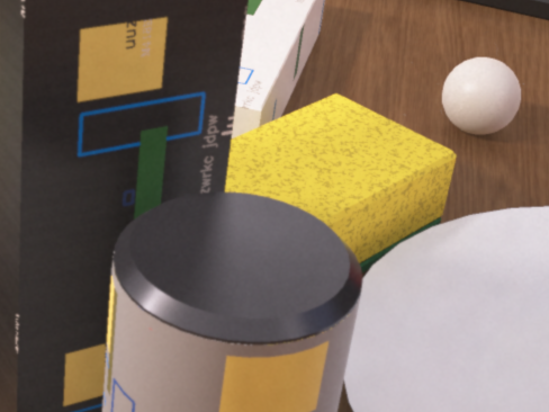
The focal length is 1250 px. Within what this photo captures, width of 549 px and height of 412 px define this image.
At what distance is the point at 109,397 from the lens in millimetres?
338

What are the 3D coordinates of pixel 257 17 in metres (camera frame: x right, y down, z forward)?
(-0.009, -0.100, 0.661)

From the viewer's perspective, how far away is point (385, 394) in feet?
1.484

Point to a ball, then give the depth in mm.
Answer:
(482,96), 638 mm

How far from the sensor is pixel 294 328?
30.6cm

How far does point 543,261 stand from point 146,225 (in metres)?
0.264

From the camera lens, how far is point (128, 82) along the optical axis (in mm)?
338

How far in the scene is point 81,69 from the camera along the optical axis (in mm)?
328

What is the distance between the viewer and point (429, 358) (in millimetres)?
481

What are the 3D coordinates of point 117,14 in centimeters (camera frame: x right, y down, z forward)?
(-4.1, -5.0, 32.5)

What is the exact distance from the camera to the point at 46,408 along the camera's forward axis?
0.386m

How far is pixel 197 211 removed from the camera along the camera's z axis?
341 millimetres
